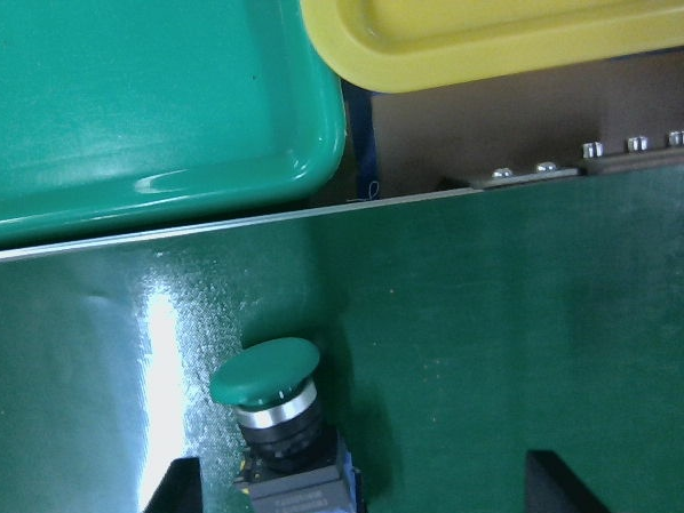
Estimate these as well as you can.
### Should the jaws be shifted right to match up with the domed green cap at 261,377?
no

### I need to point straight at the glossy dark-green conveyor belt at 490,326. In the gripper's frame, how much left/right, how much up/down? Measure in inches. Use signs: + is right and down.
1.9, -1.4

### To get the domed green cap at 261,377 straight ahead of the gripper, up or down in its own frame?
up

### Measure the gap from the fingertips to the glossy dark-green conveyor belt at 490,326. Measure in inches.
2.7

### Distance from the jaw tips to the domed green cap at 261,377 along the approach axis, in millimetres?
19

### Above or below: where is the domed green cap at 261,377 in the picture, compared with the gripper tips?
above

